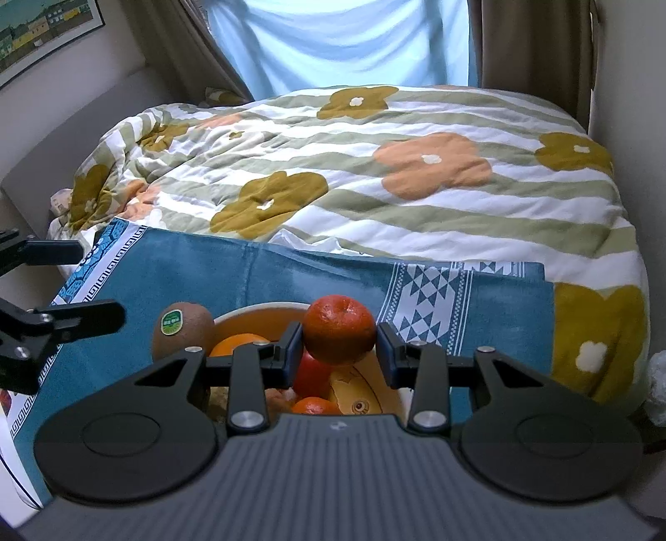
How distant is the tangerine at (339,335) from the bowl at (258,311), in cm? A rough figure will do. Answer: approximately 12 centimeters
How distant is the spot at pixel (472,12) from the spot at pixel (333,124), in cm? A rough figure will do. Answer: approximately 76 centimeters
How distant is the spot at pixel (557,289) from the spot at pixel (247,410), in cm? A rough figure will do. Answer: approximately 50 centimeters
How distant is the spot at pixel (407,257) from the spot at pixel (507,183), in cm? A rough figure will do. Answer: approximately 30 centimeters
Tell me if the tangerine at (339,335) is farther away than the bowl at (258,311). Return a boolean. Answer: false
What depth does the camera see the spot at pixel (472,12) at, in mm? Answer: approximately 842 millimeters
